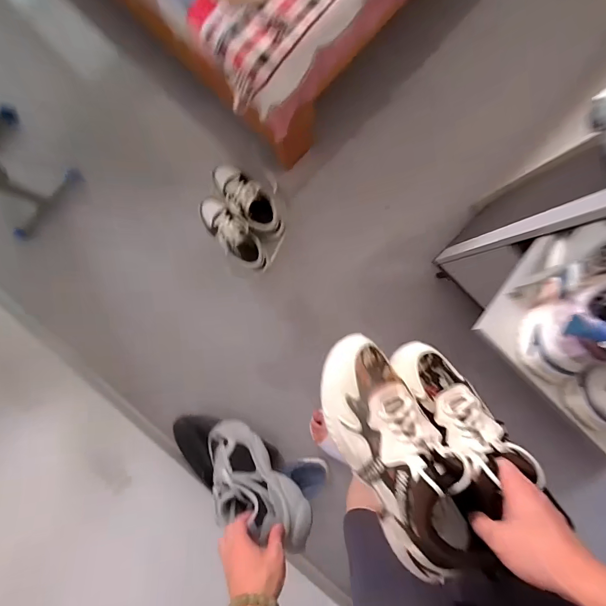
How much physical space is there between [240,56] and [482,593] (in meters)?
0.985

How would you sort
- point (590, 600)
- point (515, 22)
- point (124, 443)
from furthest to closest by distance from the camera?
point (515, 22) > point (124, 443) > point (590, 600)

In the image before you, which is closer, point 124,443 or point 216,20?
point 216,20

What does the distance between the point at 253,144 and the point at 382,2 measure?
0.516 meters

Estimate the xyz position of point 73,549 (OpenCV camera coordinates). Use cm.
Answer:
(-46.2, 49.6, 75.9)

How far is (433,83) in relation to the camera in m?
1.875

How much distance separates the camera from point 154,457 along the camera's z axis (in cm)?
105.9

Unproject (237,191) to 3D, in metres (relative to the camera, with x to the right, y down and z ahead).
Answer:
(-0.198, -0.338, 1.139)

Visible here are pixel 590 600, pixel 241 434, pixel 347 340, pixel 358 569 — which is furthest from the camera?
pixel 241 434

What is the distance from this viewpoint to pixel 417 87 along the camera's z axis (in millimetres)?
1882

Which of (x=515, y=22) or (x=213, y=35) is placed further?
(x=515, y=22)

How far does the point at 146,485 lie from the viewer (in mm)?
999

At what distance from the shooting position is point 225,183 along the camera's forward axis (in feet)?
3.769

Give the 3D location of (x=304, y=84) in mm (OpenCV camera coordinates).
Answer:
(4, -478, 822)

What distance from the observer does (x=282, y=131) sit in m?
0.902

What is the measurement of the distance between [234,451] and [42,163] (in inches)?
57.77

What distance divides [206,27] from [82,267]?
3.295 feet

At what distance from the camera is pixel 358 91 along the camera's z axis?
187.4 centimetres

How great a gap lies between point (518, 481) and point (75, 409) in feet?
2.962

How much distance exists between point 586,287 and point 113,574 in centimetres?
104.0

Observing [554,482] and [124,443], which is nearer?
[124,443]

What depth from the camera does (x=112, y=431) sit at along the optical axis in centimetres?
96.1

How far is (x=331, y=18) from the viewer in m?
0.802
